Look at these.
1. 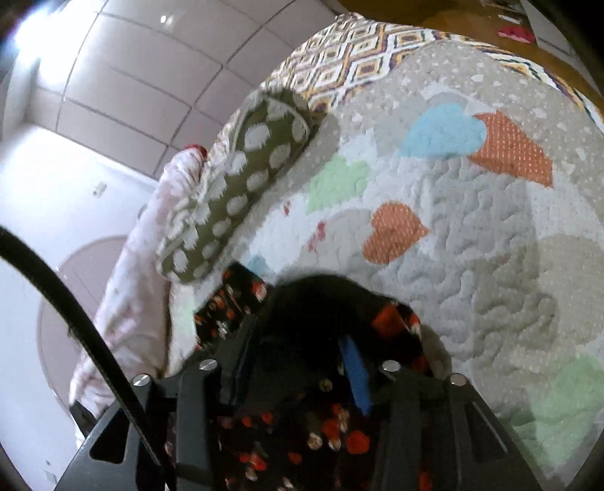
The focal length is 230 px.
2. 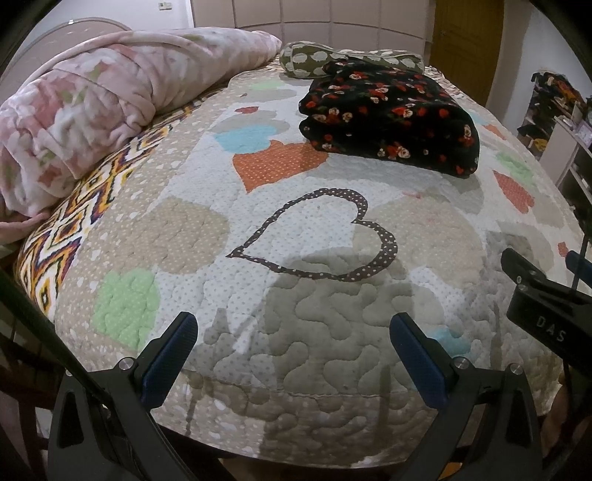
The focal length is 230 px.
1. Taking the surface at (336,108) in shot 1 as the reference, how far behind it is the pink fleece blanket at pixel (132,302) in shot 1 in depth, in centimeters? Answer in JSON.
{"result_cm": 18.0}
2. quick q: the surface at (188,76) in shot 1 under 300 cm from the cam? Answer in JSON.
{"result": true}
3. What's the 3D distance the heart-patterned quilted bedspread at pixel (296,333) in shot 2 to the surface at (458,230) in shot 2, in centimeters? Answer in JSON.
{"result_cm": 17.6}
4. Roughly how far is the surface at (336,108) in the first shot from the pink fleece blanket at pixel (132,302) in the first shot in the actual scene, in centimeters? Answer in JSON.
{"result_cm": 64.8}
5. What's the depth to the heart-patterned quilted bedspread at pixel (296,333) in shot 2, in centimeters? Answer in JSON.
{"result_cm": 13.4}
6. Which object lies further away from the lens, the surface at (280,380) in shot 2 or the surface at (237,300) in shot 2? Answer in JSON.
{"result": "surface at (237,300) in shot 2"}
